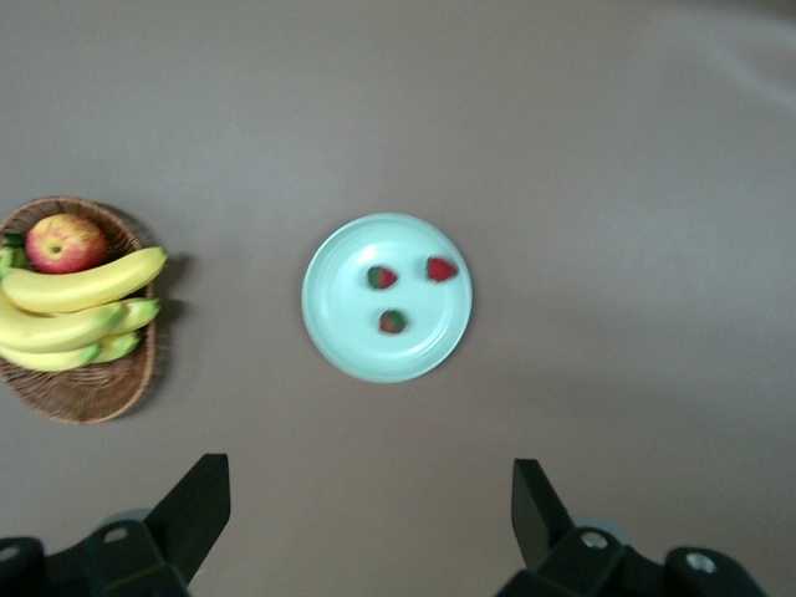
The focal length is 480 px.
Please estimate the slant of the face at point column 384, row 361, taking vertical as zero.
Approximately 63 deg

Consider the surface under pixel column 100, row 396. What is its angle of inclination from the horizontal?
Approximately 30 deg

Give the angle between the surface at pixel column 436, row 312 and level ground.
Approximately 6 deg

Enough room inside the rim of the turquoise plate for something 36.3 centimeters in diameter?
No

